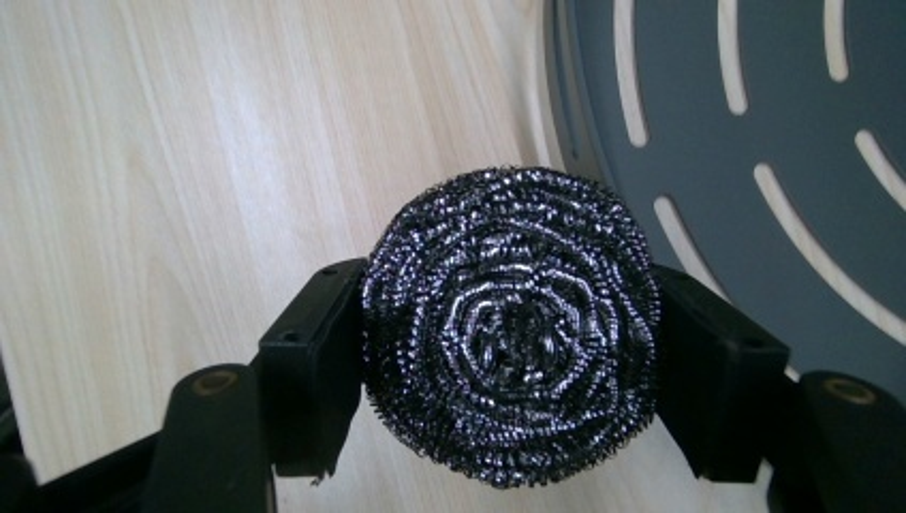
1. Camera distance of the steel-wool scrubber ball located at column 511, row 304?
about 0.066 m
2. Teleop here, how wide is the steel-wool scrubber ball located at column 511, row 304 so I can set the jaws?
about 0.044 m
